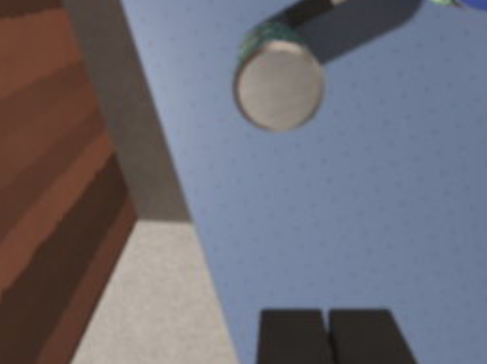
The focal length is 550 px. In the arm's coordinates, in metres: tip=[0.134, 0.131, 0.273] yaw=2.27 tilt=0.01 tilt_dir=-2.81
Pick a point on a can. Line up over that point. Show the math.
Can: pixel (276, 80)
Where the gripper would land: (270, 75)
Gap right in the picture ~ 0.003 m
Gap up in the picture ~ -0.003 m
Picture right, in the arm's axes = (cos(yaw), sin(yaw)) = (cos(2.27), sin(2.27)) = (-0.644, 0.765)
Picture up, in the arm's axes = (-sin(yaw), cos(yaw)) = (-0.765, -0.644)
Move = gap right * picture right + gap up * picture up = 0.003 * (-0.644, 0.765) + (-0.003) * (-0.765, -0.644) = (0.000, 0.004) m
New position = tip + move = (0.134, 0.131) + (0.000, 0.004) = (0.134, 0.135) m
Length of the move = sqrt(0.000**2 + 0.004**2) = 0.004 m
Already lined up (within 0.02 m)? 0.004 < 0.02, so yes
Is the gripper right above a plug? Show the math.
Plug: pixel (314, 6)
Where the gripper would land: (270, 75)
Gap right in the picture ~ 0.037 m
Gap up in the picture ~ 0.030 m
Picture right, in the arm's axes = (cos(yaw), sin(yaw)) = (cos(2.27), sin(2.27)) = (-0.644, 0.765)
Picture up, in the arm's axes = (-sin(yaw), cos(yaw)) = (-0.765, -0.644)
Move = gap right * picture right + gap up * picture up = 0.037 * (-0.644, 0.765) + 0.030 * (-0.765, -0.644) = (-0.047, 0.009) m
New position = tip + move = (0.134, 0.131) + (-0.047, 0.009) = (0.087, 0.140) m
Length of the move = sqrt((-0.047)**2 + 0.009**2) = 0.048 m
Lined up (within 0.02 m)? 0.048 >= 0.02, so no
